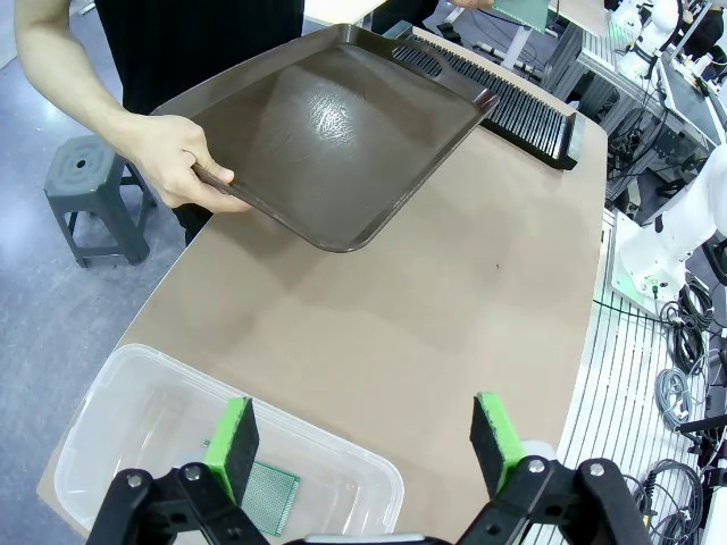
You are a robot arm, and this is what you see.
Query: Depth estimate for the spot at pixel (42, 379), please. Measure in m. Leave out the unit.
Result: 1.1
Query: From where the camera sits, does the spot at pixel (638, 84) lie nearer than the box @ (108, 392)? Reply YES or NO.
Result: NO
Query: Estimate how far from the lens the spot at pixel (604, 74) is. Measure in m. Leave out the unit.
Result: 1.4
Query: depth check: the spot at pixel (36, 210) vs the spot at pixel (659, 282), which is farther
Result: spot at pixel (36, 210)
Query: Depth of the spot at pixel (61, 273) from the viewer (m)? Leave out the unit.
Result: 1.3
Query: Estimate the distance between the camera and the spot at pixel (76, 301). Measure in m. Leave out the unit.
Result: 1.3
